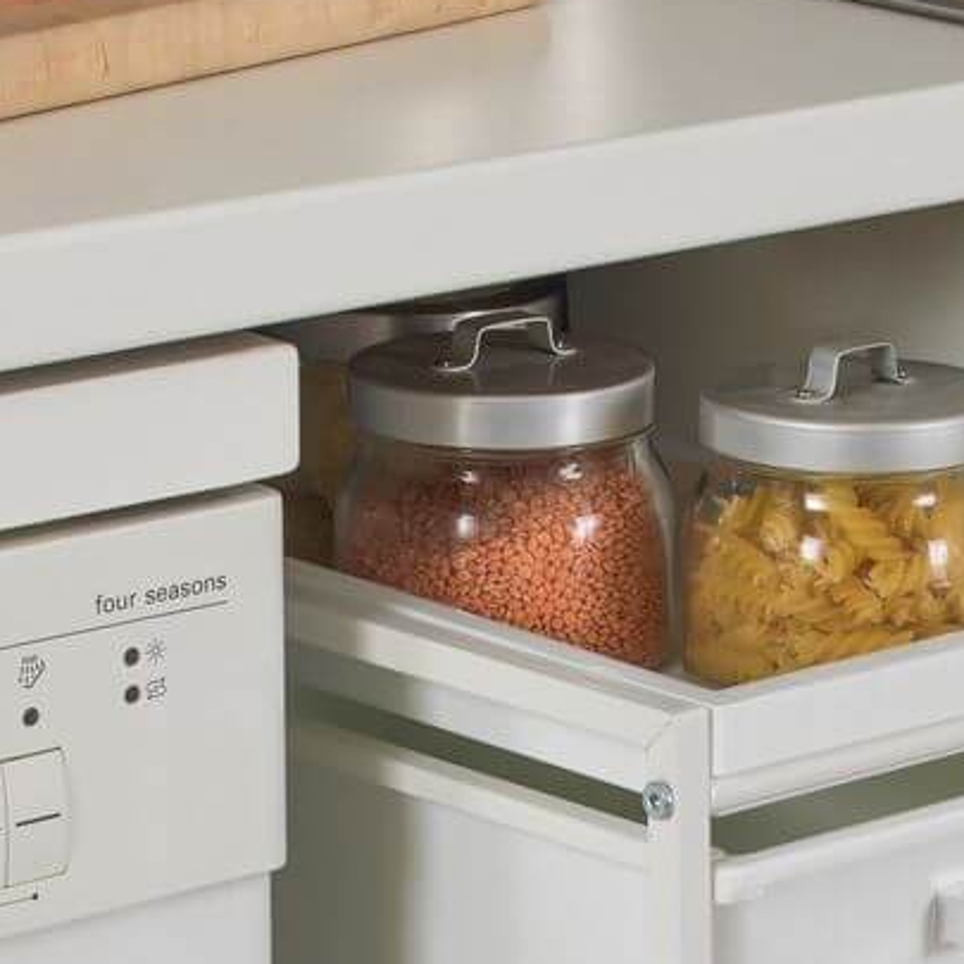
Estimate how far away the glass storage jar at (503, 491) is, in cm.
267.4
